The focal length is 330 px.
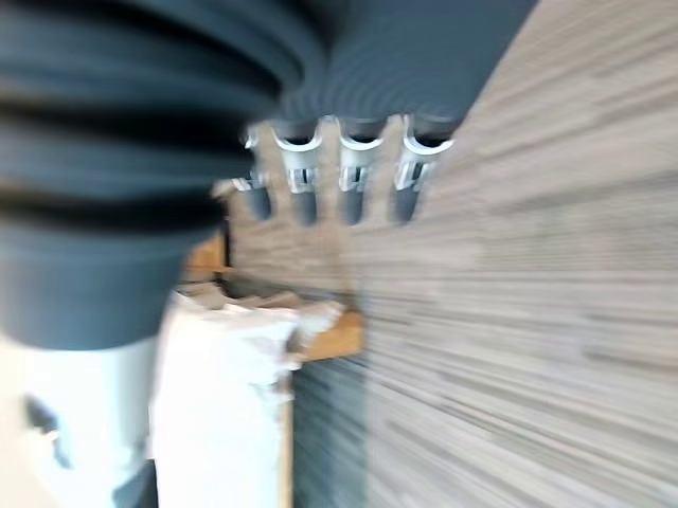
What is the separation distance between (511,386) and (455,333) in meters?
0.153

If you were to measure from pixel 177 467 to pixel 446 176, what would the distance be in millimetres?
933

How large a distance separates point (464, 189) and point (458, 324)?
0.306 metres

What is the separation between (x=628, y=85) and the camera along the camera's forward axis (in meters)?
0.520

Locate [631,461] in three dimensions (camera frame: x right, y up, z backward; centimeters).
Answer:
(49.3, -30.7, -52.6)

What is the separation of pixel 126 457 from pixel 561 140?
75.2 centimetres

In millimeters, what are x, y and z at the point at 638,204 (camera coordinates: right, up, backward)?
(488, 101, -516)

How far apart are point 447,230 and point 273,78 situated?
78.6 centimetres

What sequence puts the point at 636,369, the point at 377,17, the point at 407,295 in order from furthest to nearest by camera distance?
1. the point at 407,295
2. the point at 636,369
3. the point at 377,17

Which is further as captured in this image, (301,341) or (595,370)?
(301,341)

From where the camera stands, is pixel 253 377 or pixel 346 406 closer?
pixel 253 377

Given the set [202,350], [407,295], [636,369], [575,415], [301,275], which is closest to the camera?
[636,369]

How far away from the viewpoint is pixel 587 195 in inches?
22.49

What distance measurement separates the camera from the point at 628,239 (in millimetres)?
528

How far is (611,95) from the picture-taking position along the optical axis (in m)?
0.538

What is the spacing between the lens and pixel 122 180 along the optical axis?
2.44 inches

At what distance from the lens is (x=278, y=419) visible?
88.2 centimetres

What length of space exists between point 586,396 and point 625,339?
12.0 cm

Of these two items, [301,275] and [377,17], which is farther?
[301,275]

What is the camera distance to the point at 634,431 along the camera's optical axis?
1.720 ft

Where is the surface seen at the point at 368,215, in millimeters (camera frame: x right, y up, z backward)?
(136, 165, -1004)

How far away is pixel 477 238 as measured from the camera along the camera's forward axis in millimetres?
731

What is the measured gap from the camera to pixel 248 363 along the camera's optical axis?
80.5cm
